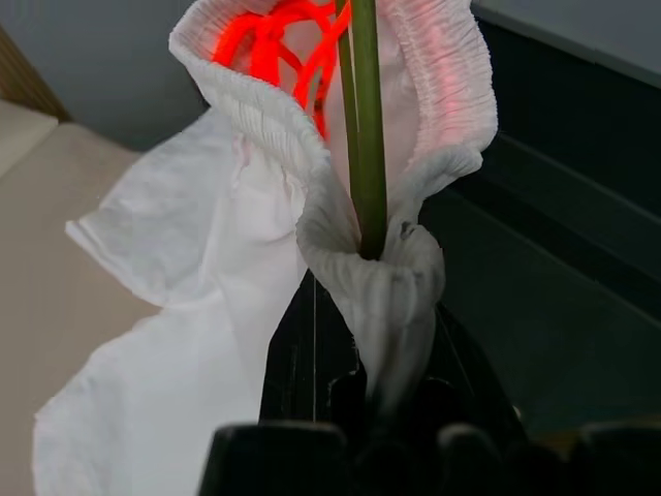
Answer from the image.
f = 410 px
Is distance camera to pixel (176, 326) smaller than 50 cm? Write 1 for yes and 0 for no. 1
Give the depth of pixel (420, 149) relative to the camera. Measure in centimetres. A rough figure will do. I'd say 11 cm.
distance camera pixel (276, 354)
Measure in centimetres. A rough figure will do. It's roughly 7 cm from the lens.
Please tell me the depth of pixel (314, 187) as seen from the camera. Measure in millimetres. Pixel (314, 187) sits about 77 mm away.
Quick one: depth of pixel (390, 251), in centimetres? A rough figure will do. I'd say 7 cm.
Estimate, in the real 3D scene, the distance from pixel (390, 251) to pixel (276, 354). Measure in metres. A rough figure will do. Around 0.03 m.
